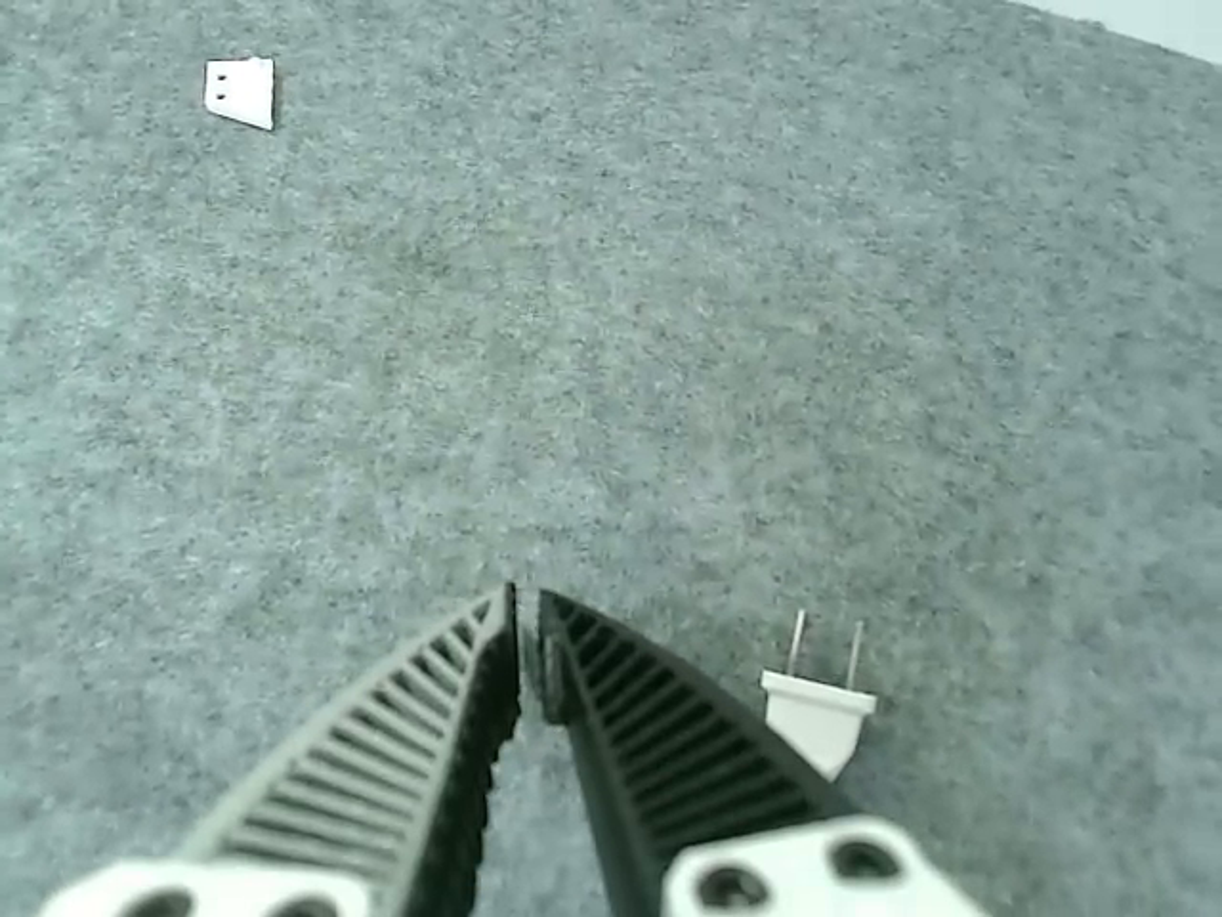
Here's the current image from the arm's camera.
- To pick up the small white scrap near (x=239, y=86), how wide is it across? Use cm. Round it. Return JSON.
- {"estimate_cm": 2}
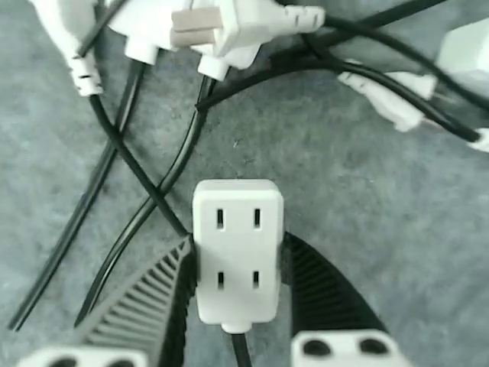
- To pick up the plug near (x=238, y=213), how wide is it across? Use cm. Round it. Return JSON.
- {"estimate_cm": 3}
